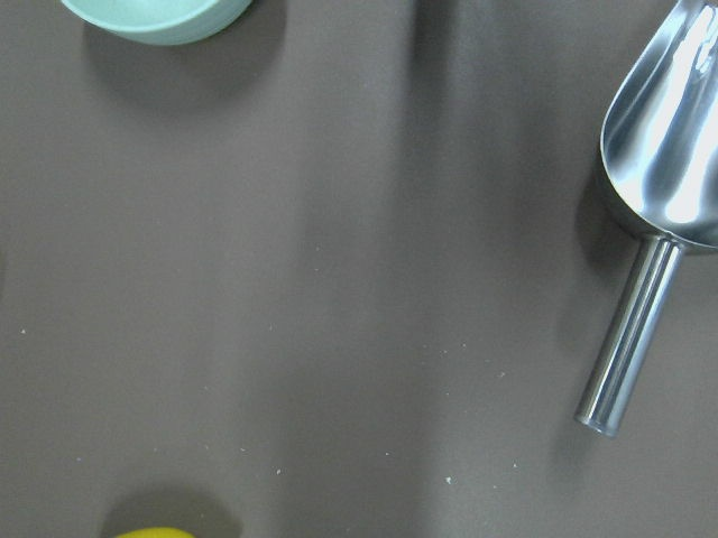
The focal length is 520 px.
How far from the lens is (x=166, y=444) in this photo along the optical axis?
31.0cm

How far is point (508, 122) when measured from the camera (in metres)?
0.295

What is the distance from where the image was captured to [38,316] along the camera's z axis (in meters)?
0.327

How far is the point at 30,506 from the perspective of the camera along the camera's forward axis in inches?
12.59

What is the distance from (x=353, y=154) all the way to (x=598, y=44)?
0.150 meters

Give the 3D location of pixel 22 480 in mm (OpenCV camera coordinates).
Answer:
(-210, 133, 322)

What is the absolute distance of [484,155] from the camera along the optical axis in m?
0.296

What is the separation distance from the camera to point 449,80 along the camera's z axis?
0.301 meters

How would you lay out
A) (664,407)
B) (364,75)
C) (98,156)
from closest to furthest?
(664,407)
(364,75)
(98,156)

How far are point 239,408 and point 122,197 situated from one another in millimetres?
150

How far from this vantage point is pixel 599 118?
28.8cm

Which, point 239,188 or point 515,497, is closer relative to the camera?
point 515,497

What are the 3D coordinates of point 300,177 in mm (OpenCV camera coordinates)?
(-36, -54, 310)

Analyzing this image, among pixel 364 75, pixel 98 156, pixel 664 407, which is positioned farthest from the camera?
pixel 98 156

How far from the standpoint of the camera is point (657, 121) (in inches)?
10.22

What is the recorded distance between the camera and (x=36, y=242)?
0.331 metres

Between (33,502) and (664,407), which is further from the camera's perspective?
(33,502)

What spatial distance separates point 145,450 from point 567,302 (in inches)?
10.26

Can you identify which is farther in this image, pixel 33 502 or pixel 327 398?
pixel 33 502

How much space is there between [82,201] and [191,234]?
0.252 ft

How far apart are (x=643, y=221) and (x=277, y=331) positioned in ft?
0.653

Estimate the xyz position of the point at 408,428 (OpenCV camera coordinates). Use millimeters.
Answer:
(27, 91, 292)
